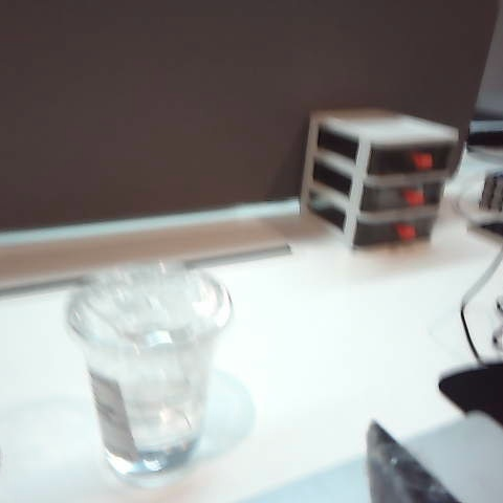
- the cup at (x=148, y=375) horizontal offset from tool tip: 33 mm left
